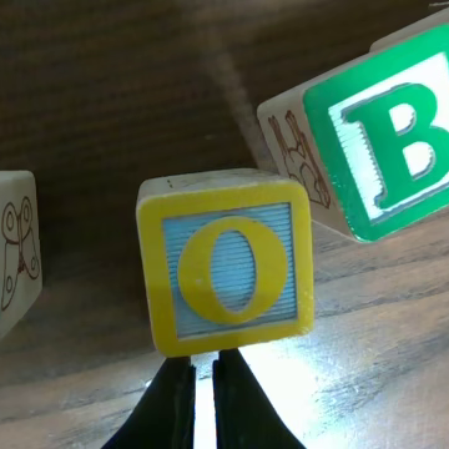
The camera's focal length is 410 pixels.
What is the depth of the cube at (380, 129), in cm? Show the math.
Real size ~ 3.0 cm
Edge pixels: (351, 63), (419, 218)
Apparent size = sqrt((419 - 351)**2 + (218 - 63)**2) = 169 px
Distance from the camera = focal length * real size / apparent size = 410 * 3.0 / 169 = 7.3 cm
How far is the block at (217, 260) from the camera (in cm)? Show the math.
Real size ~ 3.0 cm
Edge pixels: (144, 270), (311, 249)
Apparent size = sqrt((311 - 144)**2 + (270 - 249)**2) = 168 px
Distance from the camera = focal length * real size / apparent size = 410 * 3.0 / 168 = 7.3 cm
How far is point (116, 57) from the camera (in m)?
0.090
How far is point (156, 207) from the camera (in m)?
0.067
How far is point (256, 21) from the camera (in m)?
0.092
